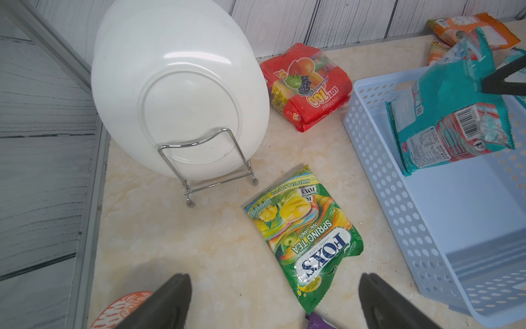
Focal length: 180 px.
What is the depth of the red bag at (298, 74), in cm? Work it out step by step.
Physical size ≈ 14.8 cm
Edges: (284, 53), (326, 115)
Apparent size = √((326 − 284)² + (115 − 53)²) = 75 px
Depth = focal length × physical size / apparent size = 180 × 14.8 / 75 = 35.5 cm
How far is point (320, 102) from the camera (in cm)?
33.6
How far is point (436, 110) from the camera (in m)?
0.24
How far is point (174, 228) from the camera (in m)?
0.29
